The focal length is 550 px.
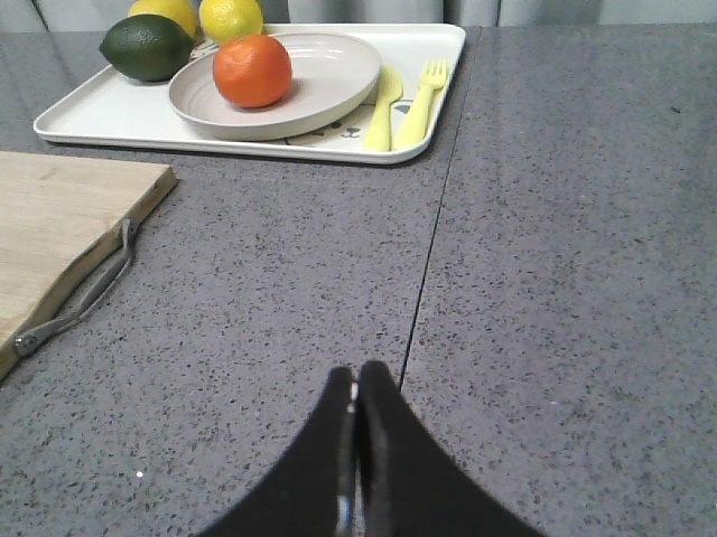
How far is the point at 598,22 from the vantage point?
2.030 ft

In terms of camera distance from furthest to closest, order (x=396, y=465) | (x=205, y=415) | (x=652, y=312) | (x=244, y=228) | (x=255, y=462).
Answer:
1. (x=244, y=228)
2. (x=652, y=312)
3. (x=205, y=415)
4. (x=255, y=462)
5. (x=396, y=465)

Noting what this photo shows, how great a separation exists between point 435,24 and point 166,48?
286 millimetres

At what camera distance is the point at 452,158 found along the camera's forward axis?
0.434 metres

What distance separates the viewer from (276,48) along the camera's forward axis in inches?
19.37

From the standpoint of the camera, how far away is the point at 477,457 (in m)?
0.249

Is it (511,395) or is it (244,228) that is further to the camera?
(244,228)

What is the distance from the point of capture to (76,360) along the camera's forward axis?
314 mm

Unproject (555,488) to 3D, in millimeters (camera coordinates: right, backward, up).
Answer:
(85, -235, -99)

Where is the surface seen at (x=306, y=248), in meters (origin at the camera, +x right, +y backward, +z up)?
(-0.033, -0.368, 0.004)

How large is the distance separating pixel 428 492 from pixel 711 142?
44.7 cm

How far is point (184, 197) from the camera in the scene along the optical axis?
42.8 centimetres

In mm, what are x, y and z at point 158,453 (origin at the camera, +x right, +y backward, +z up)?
(-94, -265, -95)

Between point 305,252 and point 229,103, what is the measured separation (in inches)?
9.29

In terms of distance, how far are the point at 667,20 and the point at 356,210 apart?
17.81 inches

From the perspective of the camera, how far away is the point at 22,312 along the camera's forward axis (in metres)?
0.323

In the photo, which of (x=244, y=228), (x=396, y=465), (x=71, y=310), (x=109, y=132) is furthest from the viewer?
(x=109, y=132)

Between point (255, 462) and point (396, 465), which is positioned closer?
point (396, 465)

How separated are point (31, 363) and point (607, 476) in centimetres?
30.3

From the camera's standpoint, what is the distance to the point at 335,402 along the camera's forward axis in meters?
0.095

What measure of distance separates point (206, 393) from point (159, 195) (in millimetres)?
192

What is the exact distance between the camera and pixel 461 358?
0.950 feet

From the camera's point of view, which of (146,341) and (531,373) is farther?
(146,341)
